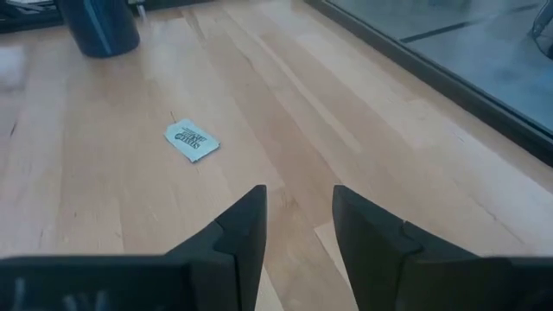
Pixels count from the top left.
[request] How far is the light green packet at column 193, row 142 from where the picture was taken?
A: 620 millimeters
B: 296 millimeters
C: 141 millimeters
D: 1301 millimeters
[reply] B
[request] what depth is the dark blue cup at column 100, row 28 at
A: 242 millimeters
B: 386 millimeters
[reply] B
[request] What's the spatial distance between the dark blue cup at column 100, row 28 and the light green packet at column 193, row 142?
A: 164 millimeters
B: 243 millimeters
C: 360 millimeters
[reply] B
